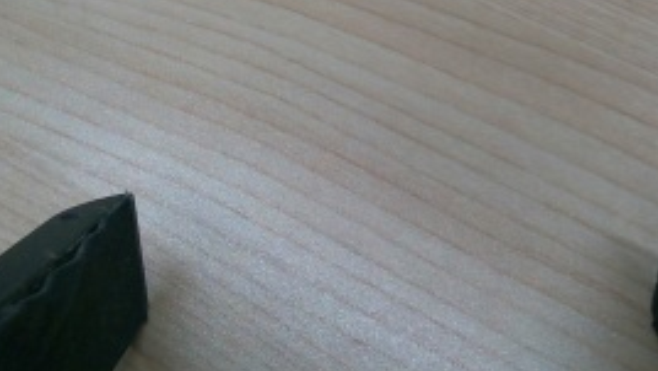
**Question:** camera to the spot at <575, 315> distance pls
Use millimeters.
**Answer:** Approximately 94 millimeters.

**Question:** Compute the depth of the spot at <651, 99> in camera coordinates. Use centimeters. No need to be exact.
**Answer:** Approximately 11 centimeters.

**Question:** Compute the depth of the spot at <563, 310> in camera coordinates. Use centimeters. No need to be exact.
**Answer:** Approximately 9 centimeters.

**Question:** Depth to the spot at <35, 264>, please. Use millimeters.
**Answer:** Approximately 65 millimeters.

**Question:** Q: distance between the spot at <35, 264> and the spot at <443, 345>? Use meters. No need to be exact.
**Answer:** Approximately 0.06 meters.

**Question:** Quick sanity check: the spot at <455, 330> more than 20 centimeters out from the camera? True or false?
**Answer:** False.

